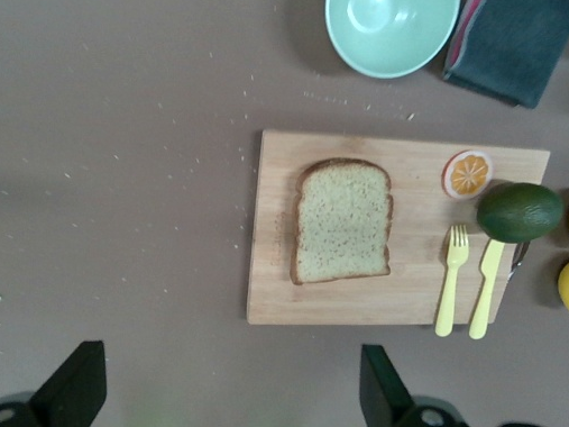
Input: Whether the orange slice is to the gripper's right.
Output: yep
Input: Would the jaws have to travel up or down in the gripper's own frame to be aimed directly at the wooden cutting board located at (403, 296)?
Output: down
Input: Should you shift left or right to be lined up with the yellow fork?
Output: right
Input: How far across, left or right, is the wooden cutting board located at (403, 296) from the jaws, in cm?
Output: 18.6 to the right
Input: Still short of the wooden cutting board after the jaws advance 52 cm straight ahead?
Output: nope
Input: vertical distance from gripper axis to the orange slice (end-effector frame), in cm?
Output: 5.0 up
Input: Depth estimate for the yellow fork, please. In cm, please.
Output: 51.0
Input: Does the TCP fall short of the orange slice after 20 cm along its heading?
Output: yep
